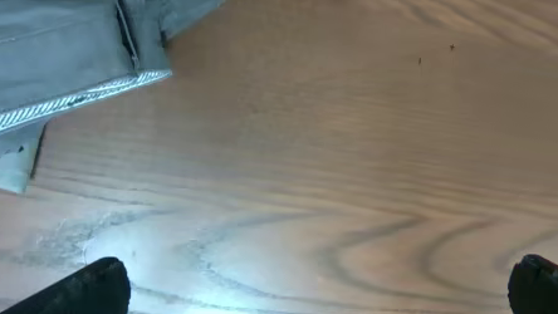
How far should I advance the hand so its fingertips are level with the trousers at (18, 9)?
Still 158 mm.
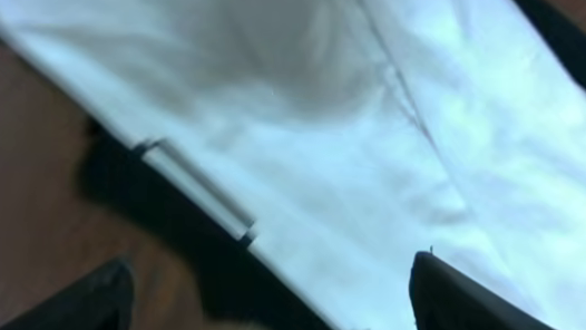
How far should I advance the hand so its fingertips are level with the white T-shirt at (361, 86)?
Still 133 mm.
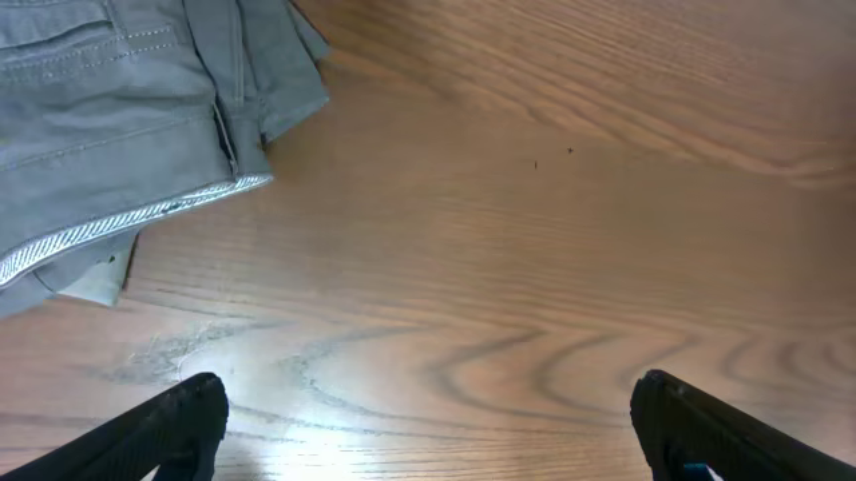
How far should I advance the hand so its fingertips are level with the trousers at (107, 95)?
Still 163 mm.
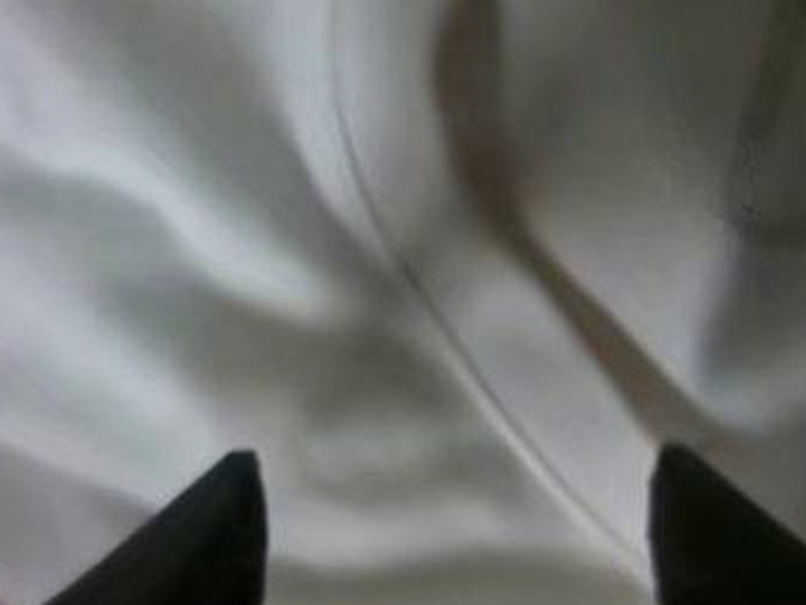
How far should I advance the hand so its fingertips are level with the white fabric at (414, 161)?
Still 70 mm.
